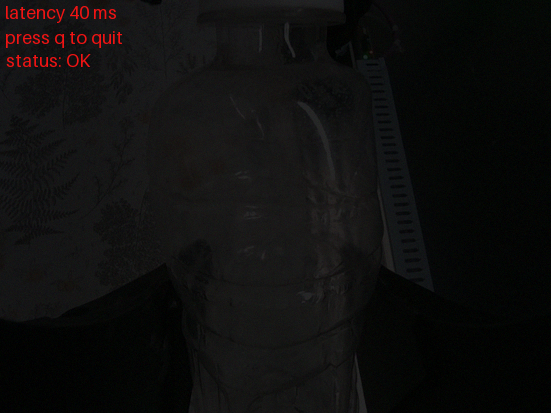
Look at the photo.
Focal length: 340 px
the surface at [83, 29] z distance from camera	43 centimeters
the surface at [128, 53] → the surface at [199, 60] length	9 centimeters
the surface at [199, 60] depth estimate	43 centimeters
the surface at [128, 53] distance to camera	43 centimeters
